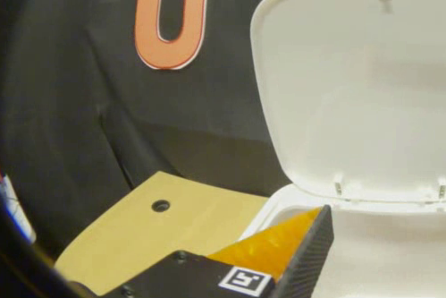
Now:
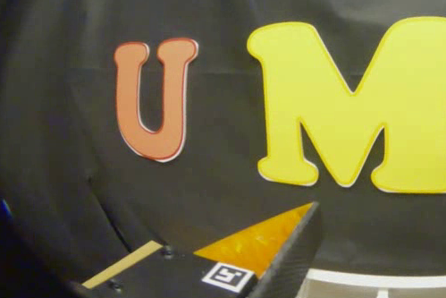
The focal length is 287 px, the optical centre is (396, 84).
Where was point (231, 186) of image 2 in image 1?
[243, 78]
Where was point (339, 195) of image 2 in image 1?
hidden
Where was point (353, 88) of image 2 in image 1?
out of view
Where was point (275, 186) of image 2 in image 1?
hidden
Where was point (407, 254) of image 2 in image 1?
hidden
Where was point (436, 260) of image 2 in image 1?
hidden
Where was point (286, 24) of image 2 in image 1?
out of view
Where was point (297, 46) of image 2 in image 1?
out of view
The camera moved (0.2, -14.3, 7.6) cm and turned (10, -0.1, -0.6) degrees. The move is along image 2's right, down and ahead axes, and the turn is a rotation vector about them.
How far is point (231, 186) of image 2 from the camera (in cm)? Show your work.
Match in image 1: (243, 78)
Lens distortion: too large to triangulate
Depth ≈ 43.4 cm
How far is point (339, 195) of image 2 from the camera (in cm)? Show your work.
Match in image 1: hidden, so can't triangulate
Depth ≈ 42.4 cm
